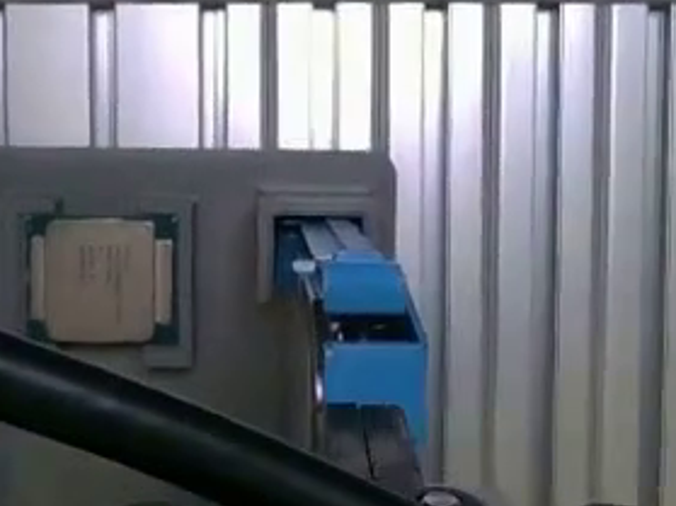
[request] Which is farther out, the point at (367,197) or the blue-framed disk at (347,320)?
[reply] the point at (367,197)
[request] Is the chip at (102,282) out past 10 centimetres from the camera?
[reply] yes
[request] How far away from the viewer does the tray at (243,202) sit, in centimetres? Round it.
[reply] 33 centimetres
